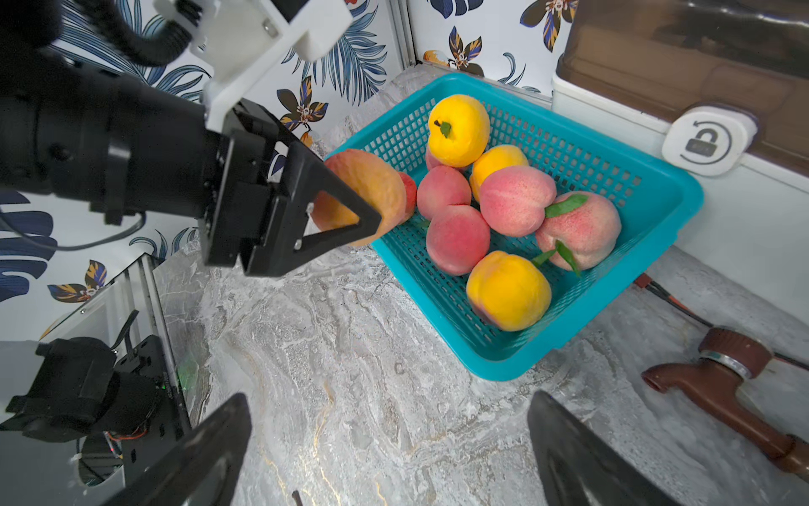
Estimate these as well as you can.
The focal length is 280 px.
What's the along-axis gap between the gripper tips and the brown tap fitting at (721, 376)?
109mm.
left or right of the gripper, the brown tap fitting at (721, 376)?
Right.
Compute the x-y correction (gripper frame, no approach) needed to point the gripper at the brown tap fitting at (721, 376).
Right 279mm, down 111mm.
